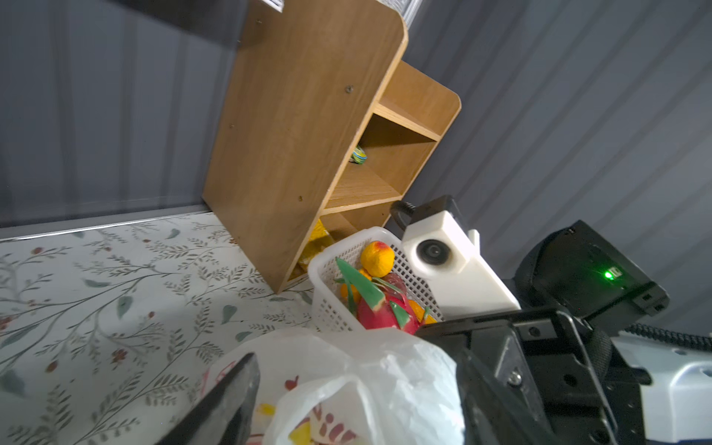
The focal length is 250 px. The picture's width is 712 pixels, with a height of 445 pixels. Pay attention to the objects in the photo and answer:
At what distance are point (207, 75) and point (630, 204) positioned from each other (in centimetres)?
73.9

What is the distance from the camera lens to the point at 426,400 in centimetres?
11.2

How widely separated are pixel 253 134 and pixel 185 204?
22.4 centimetres

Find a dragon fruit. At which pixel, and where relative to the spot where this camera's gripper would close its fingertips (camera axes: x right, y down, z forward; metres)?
(378,312), offset (0.035, 0.079, 0.296)

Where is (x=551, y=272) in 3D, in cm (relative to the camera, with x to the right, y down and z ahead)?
(15.7, 3.7, 19.9)

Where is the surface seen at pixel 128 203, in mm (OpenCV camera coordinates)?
(-383, -32, 420)

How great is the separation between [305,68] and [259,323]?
34.5 centimetres

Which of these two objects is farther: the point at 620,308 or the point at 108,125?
the point at 108,125

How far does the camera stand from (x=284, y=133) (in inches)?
14.40

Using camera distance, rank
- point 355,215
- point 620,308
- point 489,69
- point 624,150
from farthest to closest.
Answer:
point 355,215 > point 489,69 > point 624,150 > point 620,308

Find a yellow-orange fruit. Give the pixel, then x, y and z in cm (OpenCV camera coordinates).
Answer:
(378, 257), at (4.2, 6.3, 48.1)

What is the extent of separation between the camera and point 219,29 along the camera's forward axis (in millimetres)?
364

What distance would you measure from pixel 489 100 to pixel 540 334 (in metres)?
0.519

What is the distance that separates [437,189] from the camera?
61.8 cm

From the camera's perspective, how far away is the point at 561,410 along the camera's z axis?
14.0 cm

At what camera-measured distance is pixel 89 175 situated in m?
0.359

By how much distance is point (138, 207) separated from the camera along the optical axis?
43.5 cm

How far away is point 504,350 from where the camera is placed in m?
0.133

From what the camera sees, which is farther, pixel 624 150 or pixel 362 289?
pixel 624 150
